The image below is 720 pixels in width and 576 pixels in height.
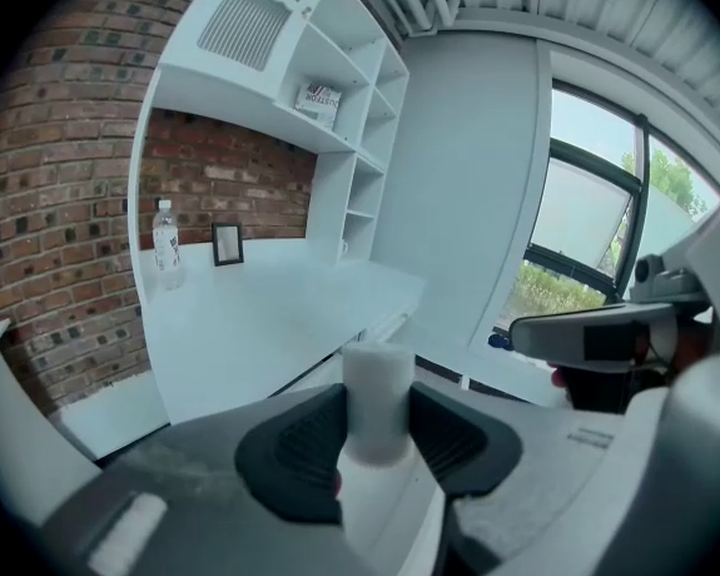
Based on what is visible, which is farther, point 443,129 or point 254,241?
point 443,129

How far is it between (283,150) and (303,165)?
5.30 inches

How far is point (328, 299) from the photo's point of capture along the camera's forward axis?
53.3 centimetres

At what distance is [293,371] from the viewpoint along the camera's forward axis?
27.6 centimetres

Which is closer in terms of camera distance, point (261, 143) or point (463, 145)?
point (261, 143)

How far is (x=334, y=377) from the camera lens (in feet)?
1.564

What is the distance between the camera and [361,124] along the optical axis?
0.620 meters

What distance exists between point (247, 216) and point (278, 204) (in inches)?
6.39

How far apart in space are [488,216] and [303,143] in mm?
1021

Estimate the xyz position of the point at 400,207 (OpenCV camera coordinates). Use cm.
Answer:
(25.6, -52.4, 114.5)

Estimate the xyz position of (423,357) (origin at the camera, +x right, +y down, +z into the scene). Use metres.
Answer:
(0.475, 0.524, 1.324)

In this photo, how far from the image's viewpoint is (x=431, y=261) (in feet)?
3.736

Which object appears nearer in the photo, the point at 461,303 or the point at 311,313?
the point at 311,313

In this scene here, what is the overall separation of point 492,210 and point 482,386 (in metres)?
1.217

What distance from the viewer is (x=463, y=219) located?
984mm

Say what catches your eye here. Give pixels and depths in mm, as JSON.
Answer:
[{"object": "small white cylinder", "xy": [377, 382], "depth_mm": 96}]

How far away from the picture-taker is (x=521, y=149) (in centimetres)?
70.9

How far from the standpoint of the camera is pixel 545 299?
1029mm
